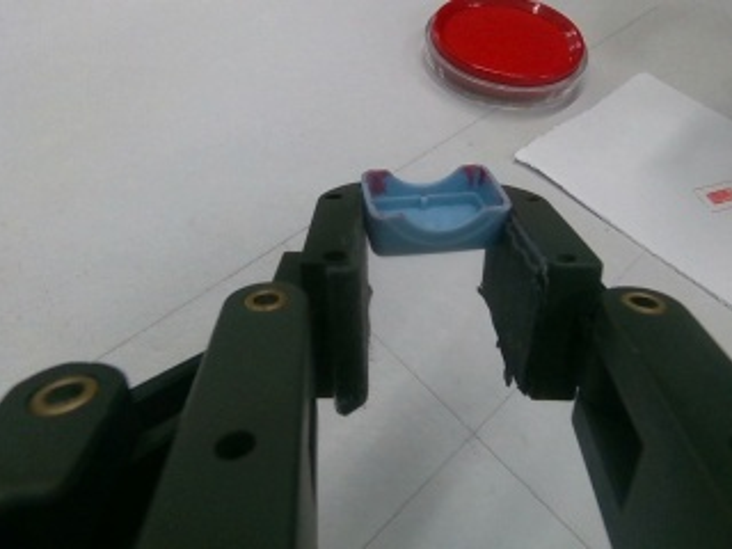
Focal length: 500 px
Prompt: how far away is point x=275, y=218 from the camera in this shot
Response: 19 centimeters

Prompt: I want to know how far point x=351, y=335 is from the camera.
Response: 8 centimeters

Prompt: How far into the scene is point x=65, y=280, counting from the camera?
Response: 17 centimeters

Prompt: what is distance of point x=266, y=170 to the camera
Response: 20 centimeters

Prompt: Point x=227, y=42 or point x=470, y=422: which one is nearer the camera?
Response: Point x=470, y=422

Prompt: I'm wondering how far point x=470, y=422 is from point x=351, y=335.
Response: 8 centimeters

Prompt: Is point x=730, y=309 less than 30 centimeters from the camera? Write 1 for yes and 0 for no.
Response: 1

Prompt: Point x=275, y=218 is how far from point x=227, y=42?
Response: 12 centimeters

